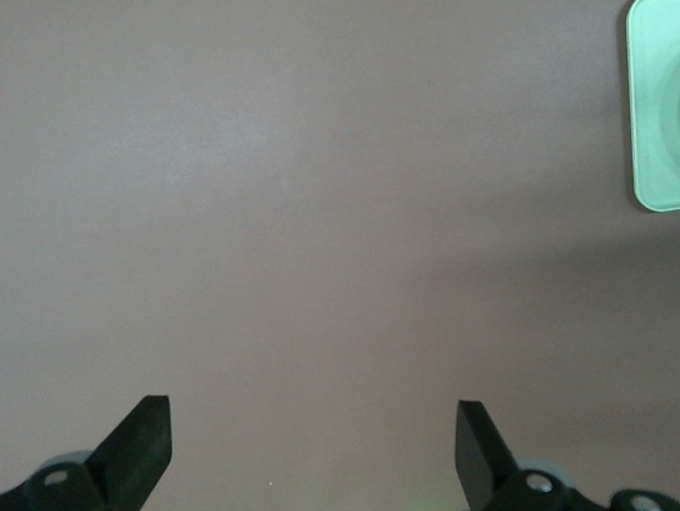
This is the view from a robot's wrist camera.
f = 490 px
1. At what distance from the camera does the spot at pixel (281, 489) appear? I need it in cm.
71.5
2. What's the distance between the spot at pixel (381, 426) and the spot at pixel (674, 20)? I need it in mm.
634
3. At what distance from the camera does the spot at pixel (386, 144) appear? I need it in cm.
61.3
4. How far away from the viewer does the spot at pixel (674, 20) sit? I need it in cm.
56.4
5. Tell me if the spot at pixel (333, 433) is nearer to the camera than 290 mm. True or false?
False.
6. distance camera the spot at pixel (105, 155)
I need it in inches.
24.9
